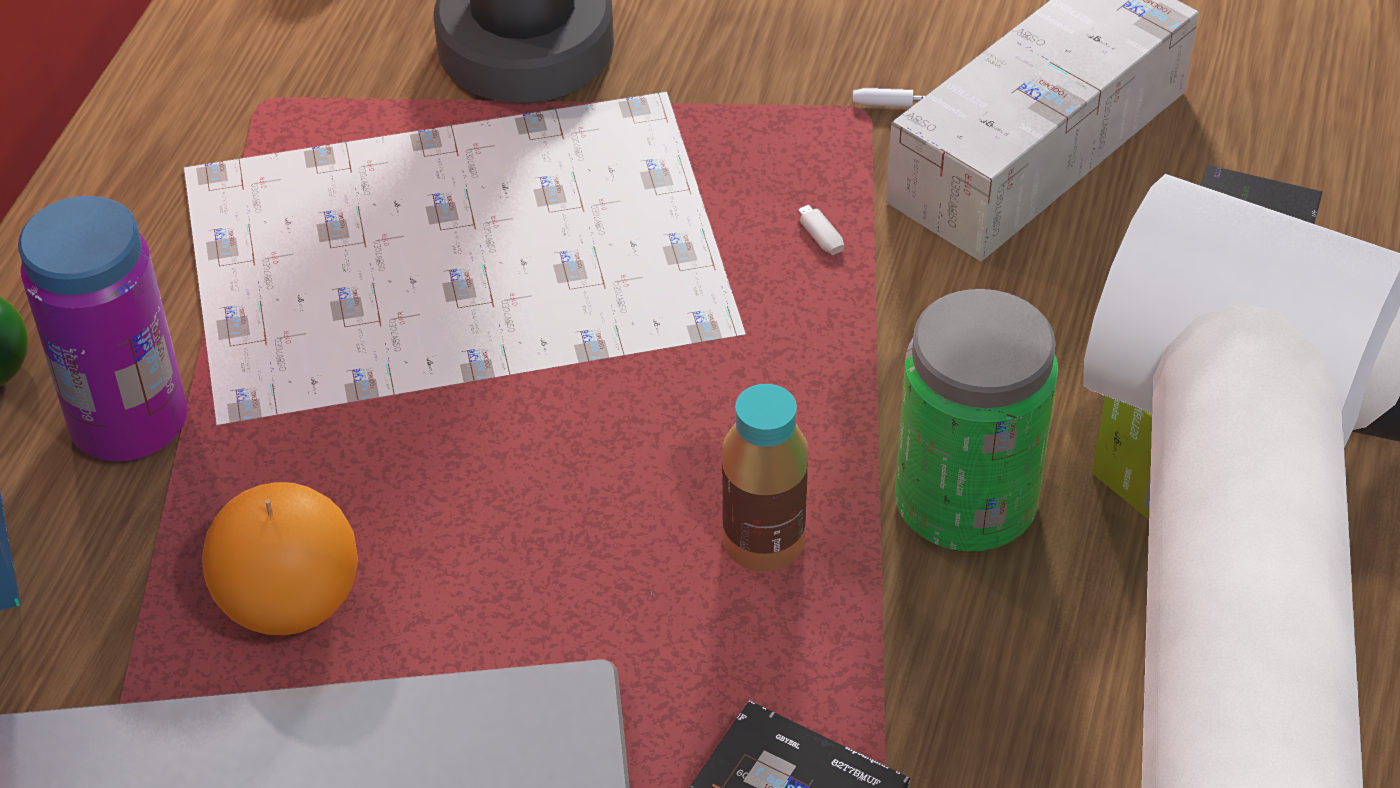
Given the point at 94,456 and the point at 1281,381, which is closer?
the point at 1281,381

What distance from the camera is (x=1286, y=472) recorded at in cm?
85.2

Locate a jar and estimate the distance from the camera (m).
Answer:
(102, 327), 1.247 m

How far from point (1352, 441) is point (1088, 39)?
29.3 cm

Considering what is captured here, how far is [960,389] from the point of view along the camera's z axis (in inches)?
47.03

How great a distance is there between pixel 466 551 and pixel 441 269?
0.208 meters

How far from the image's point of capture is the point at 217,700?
47.73 inches

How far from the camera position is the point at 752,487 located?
122.8 cm

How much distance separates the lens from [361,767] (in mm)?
1186

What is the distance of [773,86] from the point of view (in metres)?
1.531

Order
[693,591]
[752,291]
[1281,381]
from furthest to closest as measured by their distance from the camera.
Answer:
1. [752,291]
2. [693,591]
3. [1281,381]

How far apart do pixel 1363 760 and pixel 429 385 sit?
0.533 meters

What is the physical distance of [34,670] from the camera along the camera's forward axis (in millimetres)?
1243

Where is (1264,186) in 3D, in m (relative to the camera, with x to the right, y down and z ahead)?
(0.312, -0.115, 1.365)

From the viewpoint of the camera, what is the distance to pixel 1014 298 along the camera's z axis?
48.47 inches

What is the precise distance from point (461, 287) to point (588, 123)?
155 millimetres

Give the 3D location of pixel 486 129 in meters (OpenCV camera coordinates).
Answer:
(-0.130, -0.161, 1.503)

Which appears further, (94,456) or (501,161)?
(501,161)
